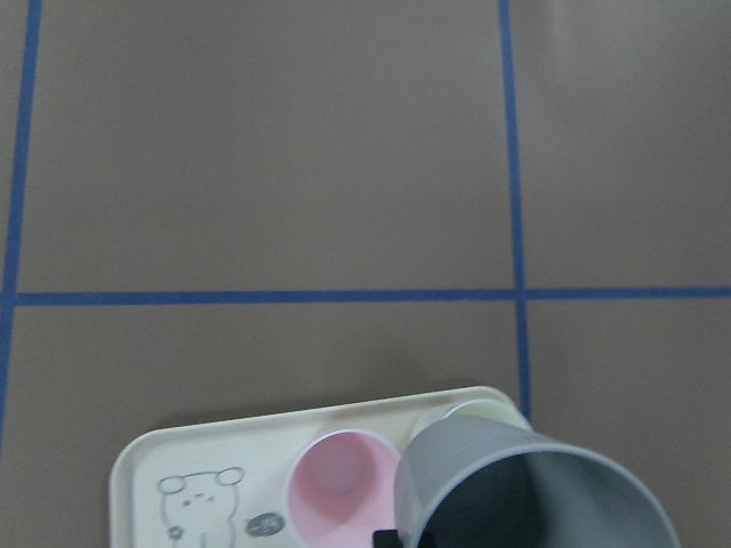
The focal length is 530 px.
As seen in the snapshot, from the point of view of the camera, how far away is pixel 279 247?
1.403ft

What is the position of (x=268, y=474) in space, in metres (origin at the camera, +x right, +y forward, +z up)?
(-0.073, 0.397, -0.147)

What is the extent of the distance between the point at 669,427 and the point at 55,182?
542 millimetres

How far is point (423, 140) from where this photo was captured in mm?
461

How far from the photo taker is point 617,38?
50.8cm

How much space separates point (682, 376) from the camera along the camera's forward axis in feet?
1.525

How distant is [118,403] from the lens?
15.40 inches

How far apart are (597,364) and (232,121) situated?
370 millimetres

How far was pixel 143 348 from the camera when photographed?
40.0 centimetres

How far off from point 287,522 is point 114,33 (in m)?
0.411

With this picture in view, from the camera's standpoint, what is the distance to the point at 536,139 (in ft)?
1.568

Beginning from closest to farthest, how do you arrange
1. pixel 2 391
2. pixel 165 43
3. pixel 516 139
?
pixel 2 391 < pixel 165 43 < pixel 516 139

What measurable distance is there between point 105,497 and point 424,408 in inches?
9.56

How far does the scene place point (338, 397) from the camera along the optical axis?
0.415 m

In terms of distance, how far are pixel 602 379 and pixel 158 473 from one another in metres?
0.363

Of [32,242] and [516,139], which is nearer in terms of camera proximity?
[32,242]

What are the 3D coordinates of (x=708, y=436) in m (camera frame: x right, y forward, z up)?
(0.298, 0.460, -0.139)

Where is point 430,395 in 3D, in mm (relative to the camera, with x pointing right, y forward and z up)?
(50, 413, -92)

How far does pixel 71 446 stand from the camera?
38.2cm

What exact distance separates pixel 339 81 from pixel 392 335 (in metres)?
0.222

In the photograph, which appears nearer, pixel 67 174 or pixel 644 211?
pixel 67 174

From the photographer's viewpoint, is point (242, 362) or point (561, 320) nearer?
point (242, 362)

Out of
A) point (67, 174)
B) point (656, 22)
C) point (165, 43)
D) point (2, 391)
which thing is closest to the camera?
point (2, 391)
